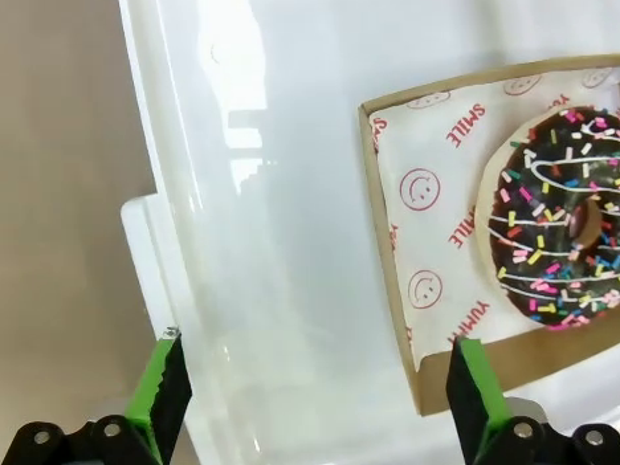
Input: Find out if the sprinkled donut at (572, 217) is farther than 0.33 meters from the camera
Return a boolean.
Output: False
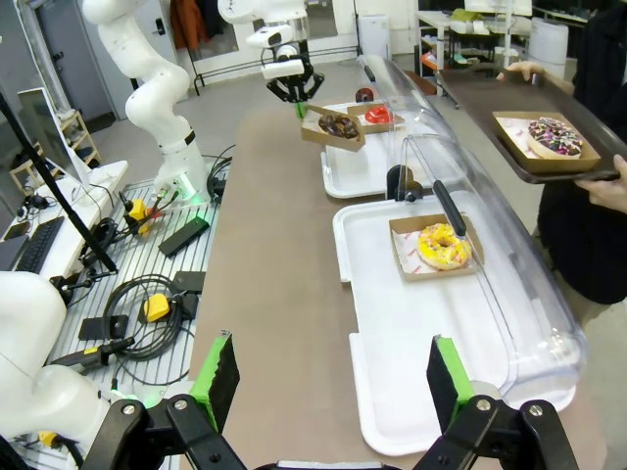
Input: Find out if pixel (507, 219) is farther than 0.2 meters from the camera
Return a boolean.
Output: True
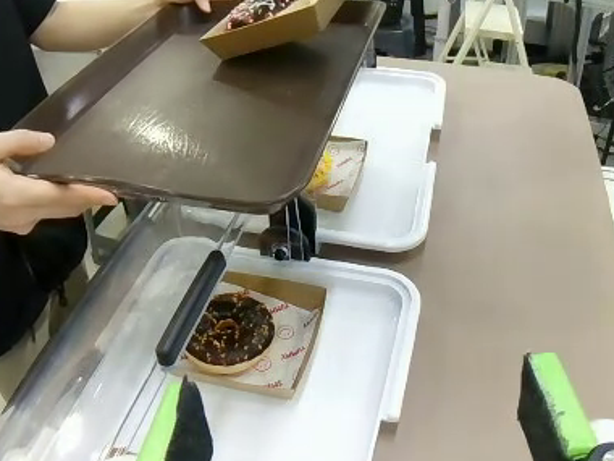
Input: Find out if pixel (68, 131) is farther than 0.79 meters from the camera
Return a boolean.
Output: False
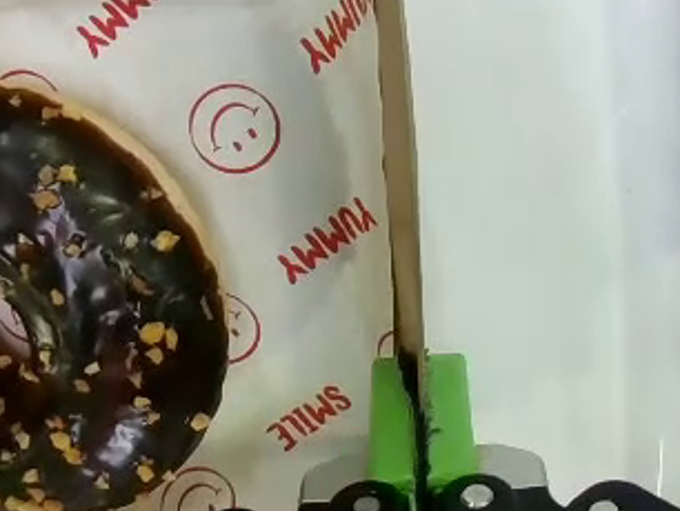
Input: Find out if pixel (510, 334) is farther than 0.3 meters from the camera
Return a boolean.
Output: False
